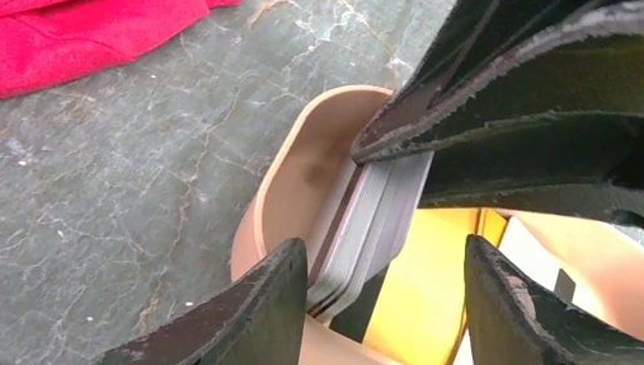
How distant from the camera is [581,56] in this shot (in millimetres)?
88

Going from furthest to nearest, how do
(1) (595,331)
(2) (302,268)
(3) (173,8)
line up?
(3) (173,8) > (2) (302,268) > (1) (595,331)

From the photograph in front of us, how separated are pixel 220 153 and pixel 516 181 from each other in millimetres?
123

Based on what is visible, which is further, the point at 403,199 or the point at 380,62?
the point at 380,62

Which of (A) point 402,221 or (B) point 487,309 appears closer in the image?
(B) point 487,309

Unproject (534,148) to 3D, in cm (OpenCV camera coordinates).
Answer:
(5.5, -0.9, 13.7)

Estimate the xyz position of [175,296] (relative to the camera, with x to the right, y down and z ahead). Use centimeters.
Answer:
(-4.8, 3.8, 18.9)

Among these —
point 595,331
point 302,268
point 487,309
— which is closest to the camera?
point 595,331

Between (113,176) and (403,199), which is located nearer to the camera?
(403,199)

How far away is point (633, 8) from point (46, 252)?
6.85 inches

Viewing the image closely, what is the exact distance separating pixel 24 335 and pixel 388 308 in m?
0.113

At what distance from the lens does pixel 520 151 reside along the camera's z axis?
140 mm

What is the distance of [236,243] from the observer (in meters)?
0.188

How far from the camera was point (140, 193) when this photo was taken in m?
0.201

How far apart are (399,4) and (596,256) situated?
0.571ft

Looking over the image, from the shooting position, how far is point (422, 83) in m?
0.162

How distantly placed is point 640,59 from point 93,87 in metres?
0.190

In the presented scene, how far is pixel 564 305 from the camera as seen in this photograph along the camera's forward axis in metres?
0.091

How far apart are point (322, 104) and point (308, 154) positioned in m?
0.021

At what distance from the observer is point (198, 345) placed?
0.265 ft

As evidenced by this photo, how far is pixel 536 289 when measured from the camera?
3.92 inches

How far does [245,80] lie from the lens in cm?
24.2

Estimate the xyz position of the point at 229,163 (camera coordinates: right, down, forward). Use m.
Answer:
(-0.035, -0.007, 0.220)
